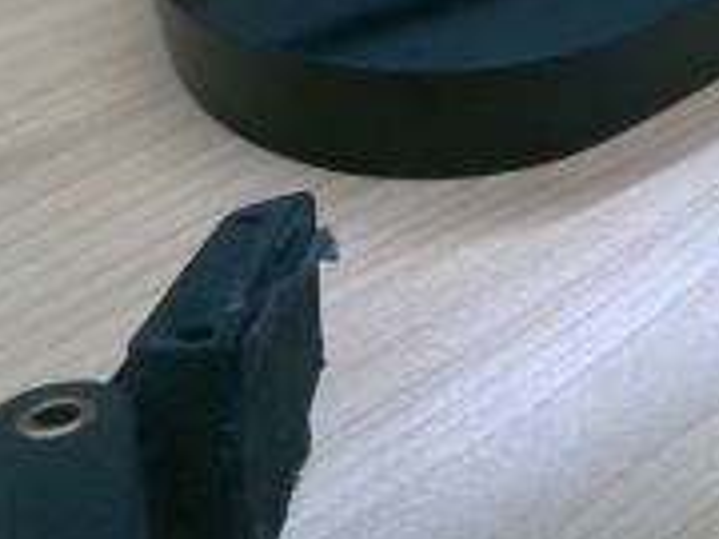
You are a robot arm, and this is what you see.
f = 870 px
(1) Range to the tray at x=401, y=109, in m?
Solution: 0.180 meters
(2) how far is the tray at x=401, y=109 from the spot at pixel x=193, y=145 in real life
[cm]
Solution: 5.7 centimeters
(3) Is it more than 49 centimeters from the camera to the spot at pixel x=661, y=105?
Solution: No
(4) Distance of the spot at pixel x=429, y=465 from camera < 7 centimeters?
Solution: No
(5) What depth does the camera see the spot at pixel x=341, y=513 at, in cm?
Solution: 14.7 centimeters
